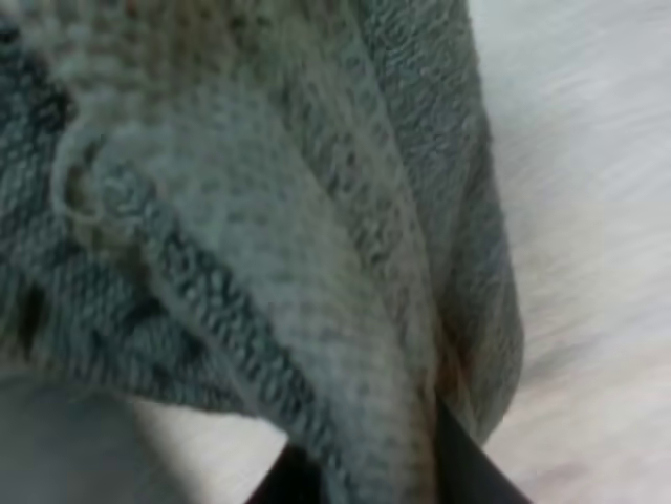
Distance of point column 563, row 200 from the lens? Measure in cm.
23.4 cm
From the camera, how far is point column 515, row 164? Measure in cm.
22.7 cm
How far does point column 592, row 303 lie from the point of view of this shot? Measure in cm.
24.7 cm
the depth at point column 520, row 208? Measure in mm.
231 mm
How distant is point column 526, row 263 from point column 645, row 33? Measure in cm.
9.0 cm
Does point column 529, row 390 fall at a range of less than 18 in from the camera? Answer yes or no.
Yes
